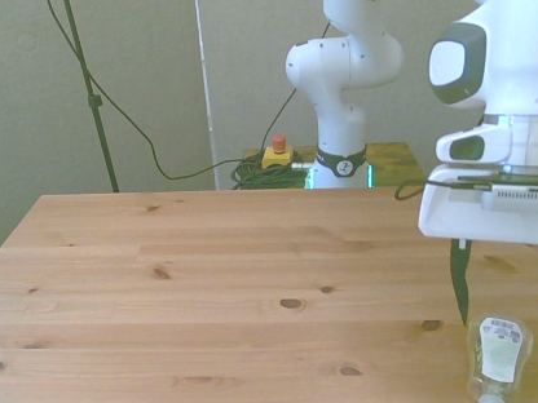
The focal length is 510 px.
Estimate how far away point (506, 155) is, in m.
0.470
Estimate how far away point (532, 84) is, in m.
0.450
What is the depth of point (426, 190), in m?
0.517
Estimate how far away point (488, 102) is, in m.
0.495
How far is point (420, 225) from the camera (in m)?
0.532
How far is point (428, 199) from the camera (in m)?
0.518
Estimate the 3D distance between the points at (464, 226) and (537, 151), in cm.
9.9
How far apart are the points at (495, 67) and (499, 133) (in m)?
0.063
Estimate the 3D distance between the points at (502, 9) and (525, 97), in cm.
8.5
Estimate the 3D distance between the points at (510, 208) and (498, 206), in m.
0.011
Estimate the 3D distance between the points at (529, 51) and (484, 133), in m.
0.078
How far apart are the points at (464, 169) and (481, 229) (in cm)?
6.5
